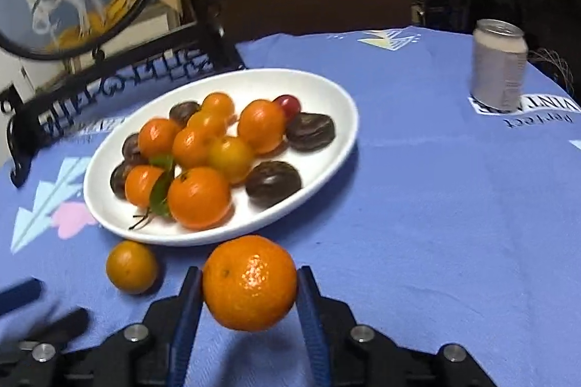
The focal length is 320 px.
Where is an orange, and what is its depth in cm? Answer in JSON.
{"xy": [249, 276], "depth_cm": 10.9}
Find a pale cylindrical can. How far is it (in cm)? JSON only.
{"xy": [499, 47], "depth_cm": 20.7}
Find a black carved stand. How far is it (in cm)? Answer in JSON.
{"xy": [195, 50], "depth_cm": 42.9}
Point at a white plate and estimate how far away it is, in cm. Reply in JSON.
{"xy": [320, 96], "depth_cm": 29.6}
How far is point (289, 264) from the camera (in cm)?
11.5
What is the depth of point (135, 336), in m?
0.07
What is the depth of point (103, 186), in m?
0.27
